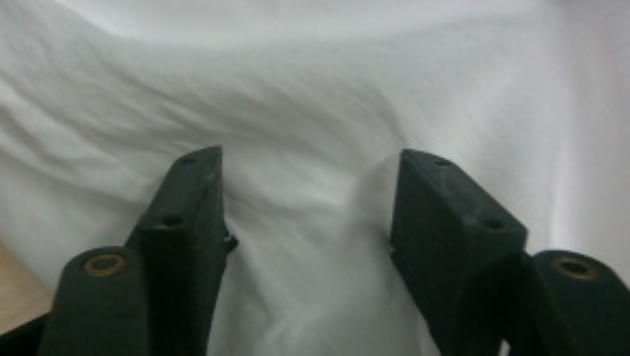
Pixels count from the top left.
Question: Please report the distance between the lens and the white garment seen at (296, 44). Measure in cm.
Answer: 13.2

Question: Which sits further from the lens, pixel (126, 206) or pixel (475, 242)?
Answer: pixel (126, 206)

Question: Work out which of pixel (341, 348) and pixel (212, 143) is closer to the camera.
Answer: pixel (341, 348)

